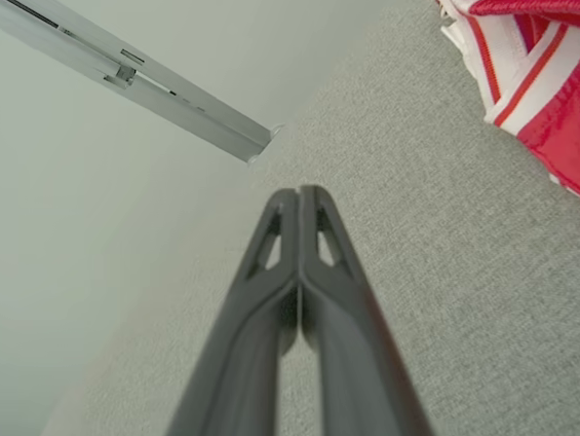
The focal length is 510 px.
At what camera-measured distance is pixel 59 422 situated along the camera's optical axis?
627mm

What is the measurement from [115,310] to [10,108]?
1.492 ft

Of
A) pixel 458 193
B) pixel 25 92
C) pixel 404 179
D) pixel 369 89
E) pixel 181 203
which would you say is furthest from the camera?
pixel 181 203

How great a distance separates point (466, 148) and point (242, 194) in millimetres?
252

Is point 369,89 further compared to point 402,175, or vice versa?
point 369,89

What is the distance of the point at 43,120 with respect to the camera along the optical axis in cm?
76.6

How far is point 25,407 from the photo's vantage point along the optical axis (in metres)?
1.190

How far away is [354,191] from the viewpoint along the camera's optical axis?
0.966 ft

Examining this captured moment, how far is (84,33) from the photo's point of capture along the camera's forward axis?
0.685 metres

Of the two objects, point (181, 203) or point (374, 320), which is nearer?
point (374, 320)

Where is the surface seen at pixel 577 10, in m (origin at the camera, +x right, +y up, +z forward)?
(0.089, 0.064, 0.151)

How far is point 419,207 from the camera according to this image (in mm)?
245

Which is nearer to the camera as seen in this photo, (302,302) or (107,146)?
(302,302)

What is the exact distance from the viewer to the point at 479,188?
0.722 ft

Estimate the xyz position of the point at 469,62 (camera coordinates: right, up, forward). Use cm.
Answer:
(8.2, 7.1, 22.5)

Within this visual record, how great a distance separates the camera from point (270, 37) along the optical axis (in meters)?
0.714

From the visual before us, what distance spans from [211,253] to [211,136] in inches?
16.12

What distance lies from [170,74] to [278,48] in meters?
0.167

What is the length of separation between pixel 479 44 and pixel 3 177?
0.825 m

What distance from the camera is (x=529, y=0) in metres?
0.170

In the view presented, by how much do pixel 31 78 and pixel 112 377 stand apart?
18.27 inches

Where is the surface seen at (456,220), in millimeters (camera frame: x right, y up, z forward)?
(73, -1, 224)

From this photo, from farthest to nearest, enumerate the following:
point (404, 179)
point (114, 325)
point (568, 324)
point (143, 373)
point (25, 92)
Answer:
point (114, 325)
point (25, 92)
point (143, 373)
point (404, 179)
point (568, 324)
